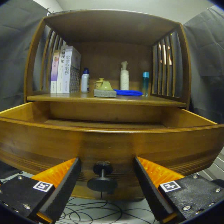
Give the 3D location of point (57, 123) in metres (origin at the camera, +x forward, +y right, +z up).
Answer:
(0.401, -0.204, -0.051)

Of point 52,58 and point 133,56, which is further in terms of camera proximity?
point 133,56

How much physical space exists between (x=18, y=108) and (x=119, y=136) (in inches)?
11.36

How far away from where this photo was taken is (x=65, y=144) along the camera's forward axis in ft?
0.463

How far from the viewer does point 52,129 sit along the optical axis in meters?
0.135

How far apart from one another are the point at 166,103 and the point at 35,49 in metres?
0.486

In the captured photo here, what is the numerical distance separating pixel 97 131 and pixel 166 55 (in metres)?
0.519

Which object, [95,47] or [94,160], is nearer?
[94,160]

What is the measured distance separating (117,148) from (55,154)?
92 millimetres

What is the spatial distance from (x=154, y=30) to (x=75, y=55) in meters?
0.406

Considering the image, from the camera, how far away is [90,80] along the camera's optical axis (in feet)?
2.081

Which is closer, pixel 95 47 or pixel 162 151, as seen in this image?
pixel 162 151

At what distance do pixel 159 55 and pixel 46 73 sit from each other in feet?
1.856

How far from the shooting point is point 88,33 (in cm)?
45.2

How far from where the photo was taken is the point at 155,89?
2.028 ft

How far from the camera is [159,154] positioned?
0.151 m

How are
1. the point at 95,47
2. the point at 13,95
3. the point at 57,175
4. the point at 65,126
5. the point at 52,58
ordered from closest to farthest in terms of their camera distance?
the point at 57,175 < the point at 65,126 < the point at 52,58 < the point at 95,47 < the point at 13,95

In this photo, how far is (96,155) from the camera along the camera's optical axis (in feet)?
0.480

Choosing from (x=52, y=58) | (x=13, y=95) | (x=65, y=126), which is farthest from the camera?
(x=13, y=95)

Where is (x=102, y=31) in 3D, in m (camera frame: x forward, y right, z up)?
(0.434, -0.043, 0.457)

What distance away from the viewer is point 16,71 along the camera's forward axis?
63.0 centimetres

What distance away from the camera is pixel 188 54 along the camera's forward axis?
0.941ft

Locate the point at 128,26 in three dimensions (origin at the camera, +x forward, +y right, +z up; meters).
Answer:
(0.370, 0.078, 0.435)
